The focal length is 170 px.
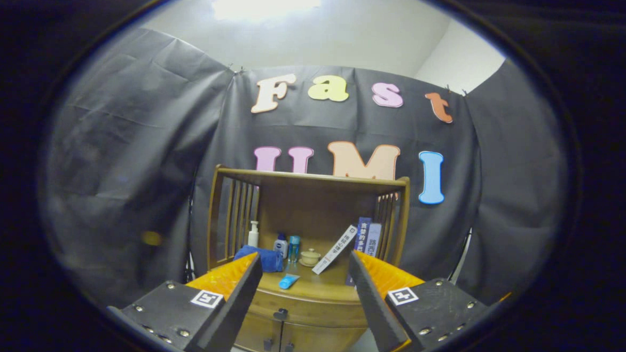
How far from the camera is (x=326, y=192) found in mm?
768

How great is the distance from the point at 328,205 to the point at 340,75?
0.98m

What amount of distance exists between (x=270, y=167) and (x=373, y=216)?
1.828 feet

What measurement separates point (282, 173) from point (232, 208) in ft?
0.91

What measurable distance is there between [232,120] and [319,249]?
951mm

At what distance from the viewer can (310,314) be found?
13.17 inches

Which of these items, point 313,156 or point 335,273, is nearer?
point 335,273

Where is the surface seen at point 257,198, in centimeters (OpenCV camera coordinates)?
(-26.0, 12.2, 78.8)

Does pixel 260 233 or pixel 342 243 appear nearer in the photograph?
pixel 342 243

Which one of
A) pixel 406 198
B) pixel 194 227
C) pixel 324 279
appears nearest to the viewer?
pixel 406 198

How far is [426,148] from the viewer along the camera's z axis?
784mm

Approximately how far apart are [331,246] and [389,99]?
989 millimetres

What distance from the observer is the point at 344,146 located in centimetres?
83.8

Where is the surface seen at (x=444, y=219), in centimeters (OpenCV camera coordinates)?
(67.4, 23.5, 67.7)

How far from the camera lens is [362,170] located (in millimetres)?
797

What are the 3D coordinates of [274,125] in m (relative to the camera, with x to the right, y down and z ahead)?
(-0.213, -0.327, 0.923)

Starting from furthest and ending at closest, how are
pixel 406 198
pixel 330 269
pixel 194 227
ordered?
pixel 194 227
pixel 330 269
pixel 406 198

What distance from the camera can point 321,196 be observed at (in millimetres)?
769

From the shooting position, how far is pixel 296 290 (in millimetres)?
413

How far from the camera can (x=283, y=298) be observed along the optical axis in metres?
0.36

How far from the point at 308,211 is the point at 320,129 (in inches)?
18.69

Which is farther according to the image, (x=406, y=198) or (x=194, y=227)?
(x=194, y=227)

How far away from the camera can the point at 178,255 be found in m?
0.60
